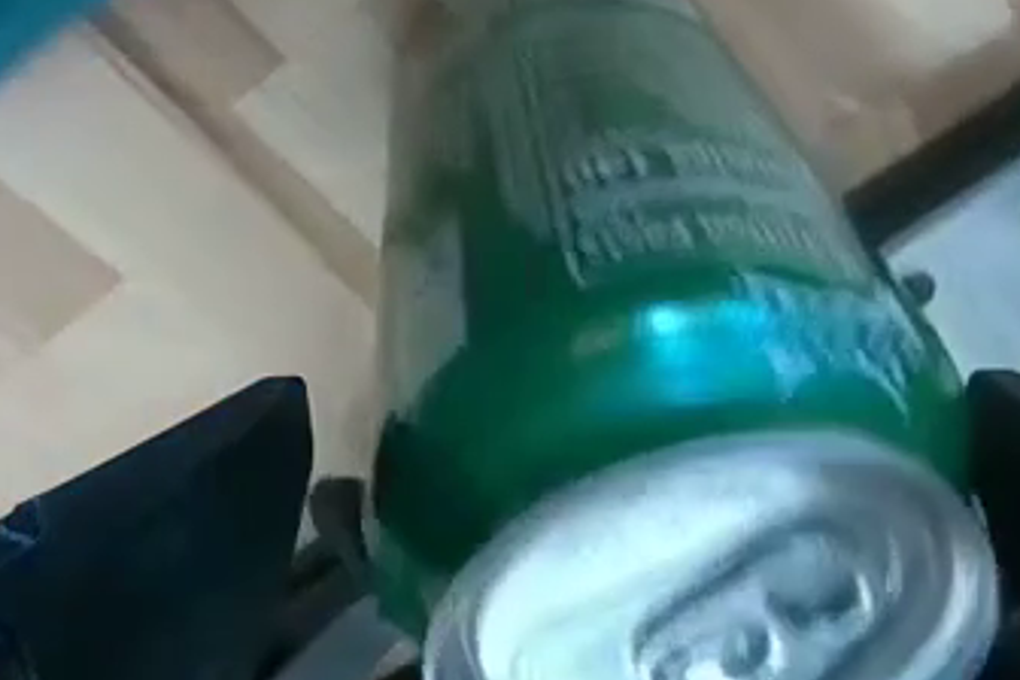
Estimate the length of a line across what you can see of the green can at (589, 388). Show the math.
Physical size: about 5.5 cm
Opposite edges: (378, 430), (926, 322)
Size in the image = sqrt((926 - 378)^2 + (430 - 322)^2) = 559 px
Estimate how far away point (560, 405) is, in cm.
8.5
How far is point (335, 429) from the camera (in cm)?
22.9
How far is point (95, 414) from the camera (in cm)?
21.9
